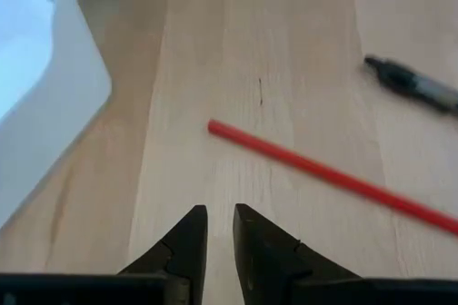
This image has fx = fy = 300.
If the photo were rotated 90 degrees clockwise, which would be further right: the black pen seen at (406, 82) or the thin red pencil seen at (416, 210)?
The black pen
With x growing to the right, is centre_x minus the black pen seen at (406, 82)'s x greater than zero?
No
Tapping the thin red pencil seen at (416, 210) on its left edge sends it which way, away from the centre or toward the centre of the image?
Away from the centre
